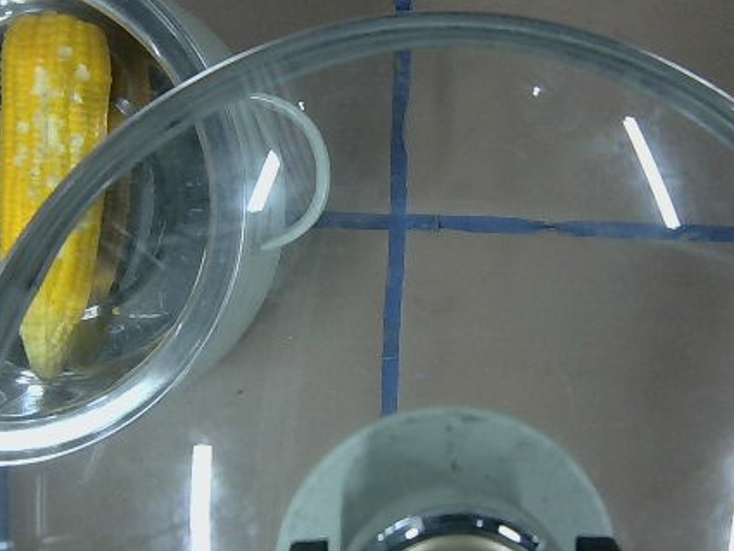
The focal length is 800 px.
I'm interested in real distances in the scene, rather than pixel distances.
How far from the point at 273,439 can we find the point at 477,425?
35.8cm

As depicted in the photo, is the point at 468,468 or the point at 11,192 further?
the point at 11,192

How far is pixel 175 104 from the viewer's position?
189mm

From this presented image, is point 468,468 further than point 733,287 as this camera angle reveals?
No

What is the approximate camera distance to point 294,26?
47.5cm

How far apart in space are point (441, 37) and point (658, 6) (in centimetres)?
33.5

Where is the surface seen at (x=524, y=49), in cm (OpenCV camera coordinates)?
(3.7, -5.3, 18.8)

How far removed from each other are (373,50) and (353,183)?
0.292 m

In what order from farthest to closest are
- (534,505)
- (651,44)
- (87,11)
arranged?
1. (651,44)
2. (87,11)
3. (534,505)

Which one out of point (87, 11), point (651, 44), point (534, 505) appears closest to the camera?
point (534, 505)

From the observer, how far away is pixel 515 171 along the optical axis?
1.575 feet

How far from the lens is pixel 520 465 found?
0.511ft

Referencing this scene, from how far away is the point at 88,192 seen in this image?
192 millimetres

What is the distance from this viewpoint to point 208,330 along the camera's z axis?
0.363m

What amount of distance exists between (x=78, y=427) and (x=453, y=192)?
0.246 meters

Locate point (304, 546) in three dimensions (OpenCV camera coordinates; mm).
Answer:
(-12, 51, 150)

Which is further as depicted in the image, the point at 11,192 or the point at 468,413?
the point at 11,192

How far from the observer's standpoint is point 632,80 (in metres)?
0.185

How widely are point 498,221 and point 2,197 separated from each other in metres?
0.270

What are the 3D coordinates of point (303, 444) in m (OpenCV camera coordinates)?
(-0.040, 0.105, 0.500)

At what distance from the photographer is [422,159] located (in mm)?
481

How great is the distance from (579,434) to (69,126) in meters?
0.339

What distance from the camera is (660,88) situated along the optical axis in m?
0.184
